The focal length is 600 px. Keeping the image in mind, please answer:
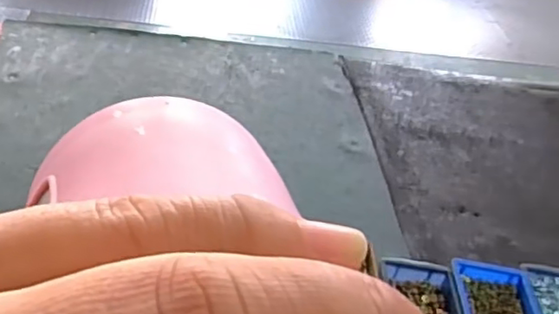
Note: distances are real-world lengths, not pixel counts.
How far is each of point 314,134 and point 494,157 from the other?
0.329 meters

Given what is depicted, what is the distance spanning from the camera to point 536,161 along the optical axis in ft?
3.773

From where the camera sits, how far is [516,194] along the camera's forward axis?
107.2 centimetres

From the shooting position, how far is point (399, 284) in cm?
84.3

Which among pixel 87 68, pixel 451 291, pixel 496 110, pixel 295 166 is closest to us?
pixel 451 291

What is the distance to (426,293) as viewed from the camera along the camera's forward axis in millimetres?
832

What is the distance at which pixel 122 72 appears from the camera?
1.107 metres

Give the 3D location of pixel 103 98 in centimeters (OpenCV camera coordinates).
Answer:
(-31.8, -10.6, 104.5)

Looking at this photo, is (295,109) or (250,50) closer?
(295,109)

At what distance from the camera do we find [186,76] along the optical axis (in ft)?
3.758

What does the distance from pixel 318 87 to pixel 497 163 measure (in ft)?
1.134

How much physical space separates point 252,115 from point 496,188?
428 millimetres

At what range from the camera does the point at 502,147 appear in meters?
1.163

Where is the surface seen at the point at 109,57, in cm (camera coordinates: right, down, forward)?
(-33.6, -19.7, 113.8)

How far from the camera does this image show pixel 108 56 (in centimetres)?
114.2

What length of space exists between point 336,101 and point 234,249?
1.091m

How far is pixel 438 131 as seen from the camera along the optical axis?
3.817 feet

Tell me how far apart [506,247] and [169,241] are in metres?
0.966

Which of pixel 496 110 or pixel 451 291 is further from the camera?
pixel 496 110

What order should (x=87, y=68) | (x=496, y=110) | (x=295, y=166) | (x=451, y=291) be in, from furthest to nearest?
(x=496, y=110)
(x=87, y=68)
(x=295, y=166)
(x=451, y=291)

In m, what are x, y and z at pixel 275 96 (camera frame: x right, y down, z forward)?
(-0.011, -0.119, 1.152)

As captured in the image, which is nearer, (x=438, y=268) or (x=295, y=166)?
(x=438, y=268)

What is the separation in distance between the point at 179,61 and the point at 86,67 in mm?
188
